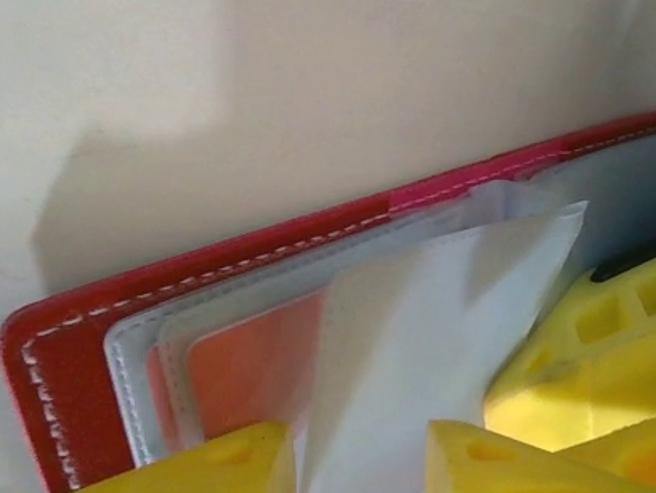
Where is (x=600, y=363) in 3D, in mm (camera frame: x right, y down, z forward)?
(49, 21, 113)

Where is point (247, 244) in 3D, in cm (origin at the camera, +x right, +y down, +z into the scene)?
(-1.2, 0.0, 9.3)

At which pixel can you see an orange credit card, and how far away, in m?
(255, 363), 0.095 m

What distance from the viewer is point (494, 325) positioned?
0.386 ft

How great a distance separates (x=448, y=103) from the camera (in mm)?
105

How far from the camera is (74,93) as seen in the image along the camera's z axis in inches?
3.01

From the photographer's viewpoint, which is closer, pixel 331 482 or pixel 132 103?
pixel 132 103

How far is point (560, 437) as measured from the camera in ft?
0.399

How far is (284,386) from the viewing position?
99 millimetres

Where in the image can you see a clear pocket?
(140, 387)

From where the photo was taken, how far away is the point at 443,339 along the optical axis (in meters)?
0.113

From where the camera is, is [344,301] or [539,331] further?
[539,331]

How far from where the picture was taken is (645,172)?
0.132 m

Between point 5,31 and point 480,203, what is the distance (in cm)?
7.6

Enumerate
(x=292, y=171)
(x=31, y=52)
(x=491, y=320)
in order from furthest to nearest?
(x=491, y=320) → (x=292, y=171) → (x=31, y=52)

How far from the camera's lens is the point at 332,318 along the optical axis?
0.100 m

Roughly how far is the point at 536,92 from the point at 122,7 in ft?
0.243

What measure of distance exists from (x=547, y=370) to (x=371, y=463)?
37mm

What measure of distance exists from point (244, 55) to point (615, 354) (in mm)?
82
